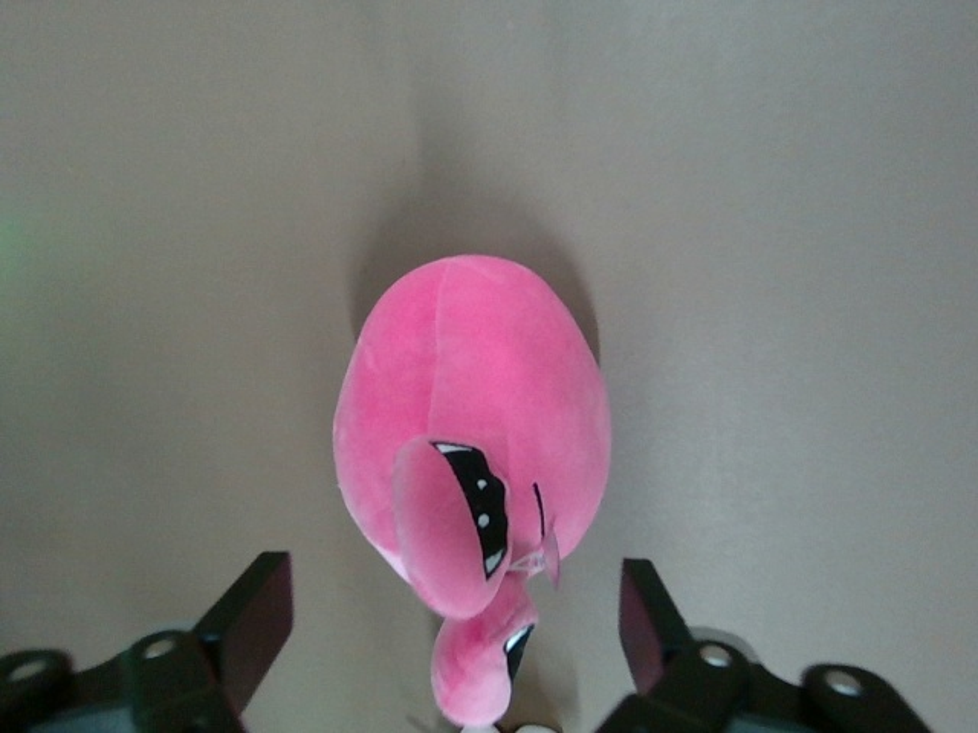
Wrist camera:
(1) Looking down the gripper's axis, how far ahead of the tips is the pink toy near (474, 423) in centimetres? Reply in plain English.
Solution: Close to 6.0 cm.
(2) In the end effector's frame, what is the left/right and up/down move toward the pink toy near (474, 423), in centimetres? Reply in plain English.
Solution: The gripper should go 0.3 cm to the right and 3.8 cm up.
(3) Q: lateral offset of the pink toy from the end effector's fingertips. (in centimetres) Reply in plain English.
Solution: Just about 0.3 cm to the right.
